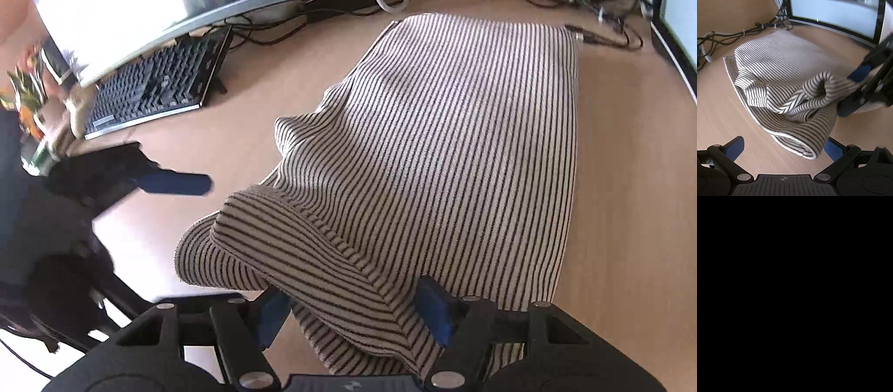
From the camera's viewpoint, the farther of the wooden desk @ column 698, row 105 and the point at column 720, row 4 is the point at column 720, row 4.
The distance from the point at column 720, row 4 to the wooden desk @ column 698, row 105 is 34 centimeters.
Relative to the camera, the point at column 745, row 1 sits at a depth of 36 centimeters.
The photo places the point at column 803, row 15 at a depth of 41 centimeters.
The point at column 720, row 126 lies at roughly 19 centimeters from the camera.
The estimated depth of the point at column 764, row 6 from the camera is 42 centimeters.
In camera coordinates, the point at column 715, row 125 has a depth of 19 centimeters.
